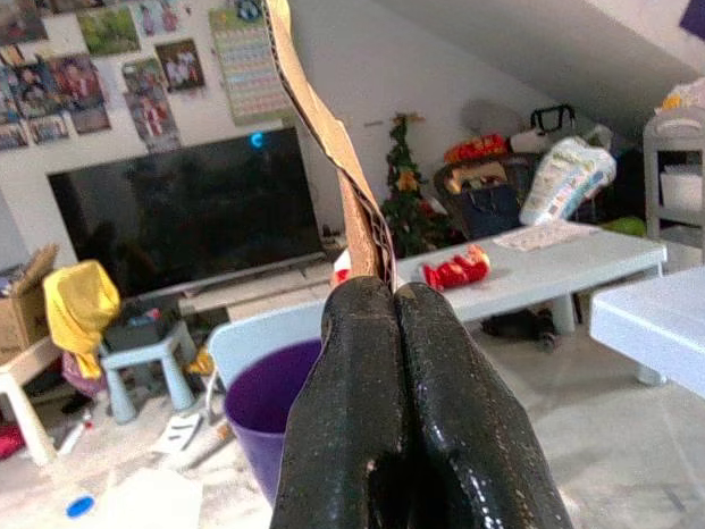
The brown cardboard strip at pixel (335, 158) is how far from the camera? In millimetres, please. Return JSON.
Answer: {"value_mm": 100}
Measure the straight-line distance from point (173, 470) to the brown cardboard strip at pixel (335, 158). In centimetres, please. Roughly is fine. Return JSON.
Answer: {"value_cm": 158}
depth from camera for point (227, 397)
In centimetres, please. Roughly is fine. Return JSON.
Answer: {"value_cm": 72}
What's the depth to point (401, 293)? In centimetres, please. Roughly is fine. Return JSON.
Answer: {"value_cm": 9}
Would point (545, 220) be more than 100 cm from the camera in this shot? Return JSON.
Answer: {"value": true}
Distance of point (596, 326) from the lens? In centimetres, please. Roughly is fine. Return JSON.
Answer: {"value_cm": 46}
